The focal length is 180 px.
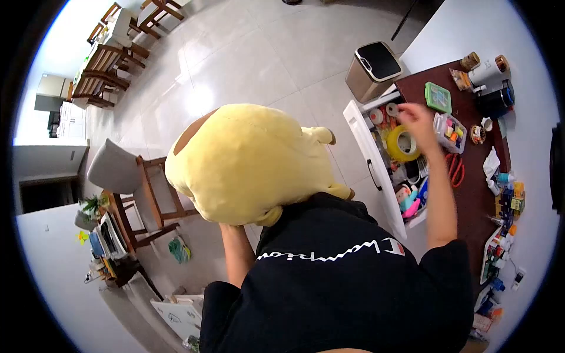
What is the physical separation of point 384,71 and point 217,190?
40.04 inches

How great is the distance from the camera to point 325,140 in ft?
2.297

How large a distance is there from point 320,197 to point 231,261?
287 millimetres

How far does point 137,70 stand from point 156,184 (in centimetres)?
189.8

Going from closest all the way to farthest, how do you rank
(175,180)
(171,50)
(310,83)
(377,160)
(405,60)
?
1. (175,180)
2. (377,160)
3. (405,60)
4. (310,83)
5. (171,50)

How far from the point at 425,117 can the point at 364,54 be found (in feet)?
2.470

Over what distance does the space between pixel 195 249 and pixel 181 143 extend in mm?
1631

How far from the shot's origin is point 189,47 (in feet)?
4.748

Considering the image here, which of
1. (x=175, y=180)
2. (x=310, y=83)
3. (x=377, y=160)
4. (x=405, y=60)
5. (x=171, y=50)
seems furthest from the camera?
(x=171, y=50)

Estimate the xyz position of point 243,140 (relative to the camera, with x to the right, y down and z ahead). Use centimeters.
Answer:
(-8.3, -5.2, 32.6)

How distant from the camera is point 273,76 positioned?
1262 mm

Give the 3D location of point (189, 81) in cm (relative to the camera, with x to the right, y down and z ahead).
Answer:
(-98.8, -86.9, 145.1)

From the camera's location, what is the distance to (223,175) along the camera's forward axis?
30.8cm

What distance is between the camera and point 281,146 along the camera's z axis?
378 mm

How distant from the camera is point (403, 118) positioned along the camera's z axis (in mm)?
327

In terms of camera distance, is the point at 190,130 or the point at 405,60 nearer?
the point at 190,130

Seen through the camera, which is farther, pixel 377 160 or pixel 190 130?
pixel 377 160

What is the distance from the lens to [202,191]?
0.307m

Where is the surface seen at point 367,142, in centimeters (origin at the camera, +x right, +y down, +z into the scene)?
(24.3, -8.3, 52.1)

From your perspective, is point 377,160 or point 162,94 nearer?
point 377,160

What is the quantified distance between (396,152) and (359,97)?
781 mm

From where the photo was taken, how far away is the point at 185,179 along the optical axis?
0.315 metres

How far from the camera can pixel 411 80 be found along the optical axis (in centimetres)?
44.2
